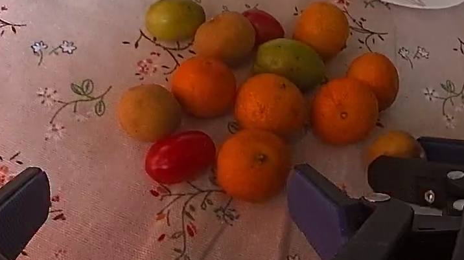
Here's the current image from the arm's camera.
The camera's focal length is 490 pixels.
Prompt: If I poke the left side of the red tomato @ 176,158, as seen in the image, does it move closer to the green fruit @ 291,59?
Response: Yes

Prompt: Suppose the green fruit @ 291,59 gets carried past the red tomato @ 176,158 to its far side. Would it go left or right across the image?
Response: Left

